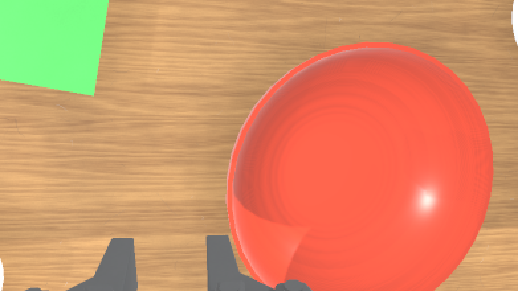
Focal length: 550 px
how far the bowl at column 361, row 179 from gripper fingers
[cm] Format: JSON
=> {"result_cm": 25.4}
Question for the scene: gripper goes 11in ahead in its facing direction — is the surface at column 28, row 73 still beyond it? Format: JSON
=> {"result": false}
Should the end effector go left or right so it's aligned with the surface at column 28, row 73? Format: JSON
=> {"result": "left"}
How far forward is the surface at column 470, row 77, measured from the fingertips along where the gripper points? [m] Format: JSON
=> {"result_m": 0.244}
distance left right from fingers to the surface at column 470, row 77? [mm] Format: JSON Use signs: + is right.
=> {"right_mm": 203}
